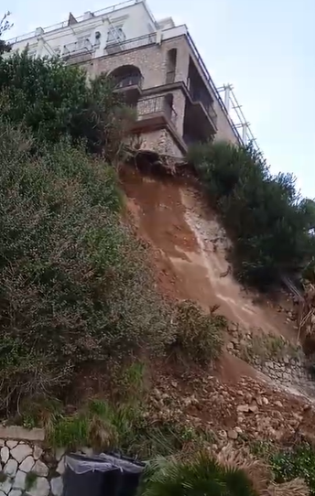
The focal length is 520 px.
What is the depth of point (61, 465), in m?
5.906
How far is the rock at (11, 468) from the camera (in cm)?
589.5
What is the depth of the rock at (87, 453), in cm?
603.5
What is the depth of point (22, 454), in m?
5.965
